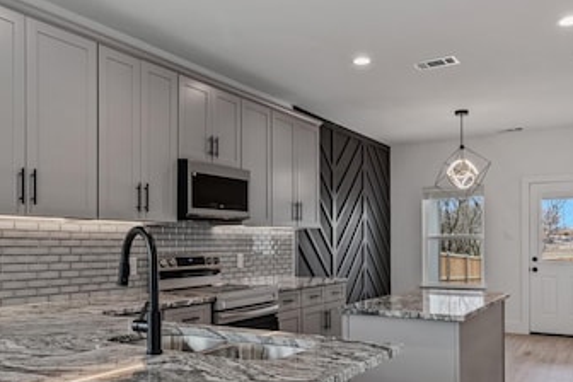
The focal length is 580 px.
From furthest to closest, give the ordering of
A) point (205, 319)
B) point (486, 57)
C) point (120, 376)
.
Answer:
point (486, 57), point (205, 319), point (120, 376)

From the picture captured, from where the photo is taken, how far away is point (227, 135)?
14.6 ft

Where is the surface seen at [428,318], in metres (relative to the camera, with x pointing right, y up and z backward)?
(0.68, -0.61, -2.73)

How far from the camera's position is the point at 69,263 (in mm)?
3498

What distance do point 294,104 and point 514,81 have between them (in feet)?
6.64

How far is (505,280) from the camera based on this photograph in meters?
7.48

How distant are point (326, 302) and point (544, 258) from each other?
3664 mm

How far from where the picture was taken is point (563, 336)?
703 centimetres

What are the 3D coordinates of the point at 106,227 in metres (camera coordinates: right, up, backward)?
(-1.16, -0.24, -3.76)

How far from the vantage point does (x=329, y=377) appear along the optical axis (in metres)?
1.38

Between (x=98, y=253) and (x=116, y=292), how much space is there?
297mm

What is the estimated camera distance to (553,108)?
20.0 ft

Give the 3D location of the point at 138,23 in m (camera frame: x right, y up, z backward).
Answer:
(-0.92, 1.03, -3.74)

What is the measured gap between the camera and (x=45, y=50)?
123 inches

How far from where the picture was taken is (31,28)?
306 centimetres

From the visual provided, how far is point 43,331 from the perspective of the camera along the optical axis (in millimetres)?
2170

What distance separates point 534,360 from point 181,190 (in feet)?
13.0

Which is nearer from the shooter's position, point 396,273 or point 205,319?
point 205,319

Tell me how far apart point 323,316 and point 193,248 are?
1300 mm

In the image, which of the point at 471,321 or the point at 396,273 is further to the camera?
the point at 396,273

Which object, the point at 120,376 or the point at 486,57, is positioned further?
the point at 486,57

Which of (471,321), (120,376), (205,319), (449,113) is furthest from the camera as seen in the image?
(449,113)

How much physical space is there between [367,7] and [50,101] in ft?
6.09
